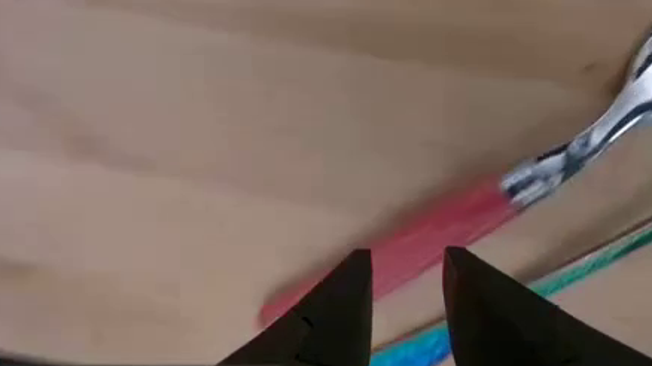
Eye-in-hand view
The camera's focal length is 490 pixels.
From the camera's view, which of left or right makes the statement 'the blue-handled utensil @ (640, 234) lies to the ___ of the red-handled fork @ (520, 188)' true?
Right.
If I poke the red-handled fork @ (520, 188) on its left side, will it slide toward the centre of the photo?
No.
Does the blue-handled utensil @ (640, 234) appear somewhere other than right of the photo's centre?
No.
